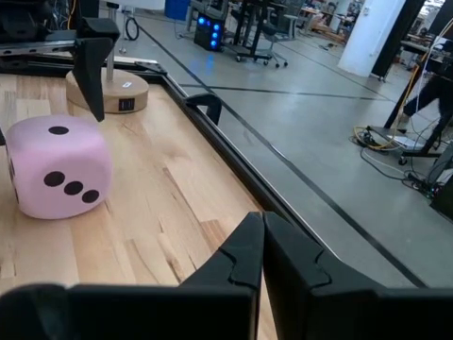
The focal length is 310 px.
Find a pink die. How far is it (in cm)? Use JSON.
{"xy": [58, 157], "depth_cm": 26.6}
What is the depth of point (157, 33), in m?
4.985
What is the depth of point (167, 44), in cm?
451.6
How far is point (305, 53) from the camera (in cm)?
591.5
